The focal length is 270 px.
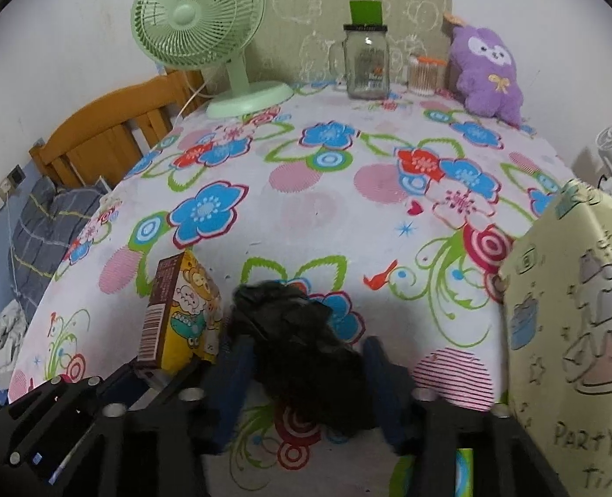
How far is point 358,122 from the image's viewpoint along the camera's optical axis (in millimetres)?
338

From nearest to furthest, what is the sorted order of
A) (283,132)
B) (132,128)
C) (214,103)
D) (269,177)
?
(269,177), (283,132), (214,103), (132,128)

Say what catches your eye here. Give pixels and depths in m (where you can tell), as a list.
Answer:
- fan [205,32]
- crumpled cloth [305,360]: 0.115 m
- jar [366,58]: 0.346 m
- bin [580,324]
- table [309,201]: 0.235 m
- plush toy [487,75]

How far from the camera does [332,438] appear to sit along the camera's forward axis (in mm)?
114

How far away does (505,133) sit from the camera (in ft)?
1.029

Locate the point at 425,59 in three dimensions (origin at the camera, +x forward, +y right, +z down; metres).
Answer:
(0.359, 0.210, -0.346)

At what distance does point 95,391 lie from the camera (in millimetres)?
81

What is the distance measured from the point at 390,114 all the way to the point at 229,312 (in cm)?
35.4

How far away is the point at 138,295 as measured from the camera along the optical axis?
19.3 centimetres

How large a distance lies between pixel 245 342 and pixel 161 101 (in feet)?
2.280

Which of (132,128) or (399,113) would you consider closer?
(399,113)

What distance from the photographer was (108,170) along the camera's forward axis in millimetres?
733

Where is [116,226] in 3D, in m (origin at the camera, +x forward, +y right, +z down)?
(0.266, -0.228, -0.032)

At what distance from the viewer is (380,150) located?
0.281 meters

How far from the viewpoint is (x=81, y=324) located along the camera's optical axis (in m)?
0.180

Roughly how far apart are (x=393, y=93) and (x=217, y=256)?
1.435ft

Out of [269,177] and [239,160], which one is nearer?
[269,177]

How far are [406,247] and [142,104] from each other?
0.733m
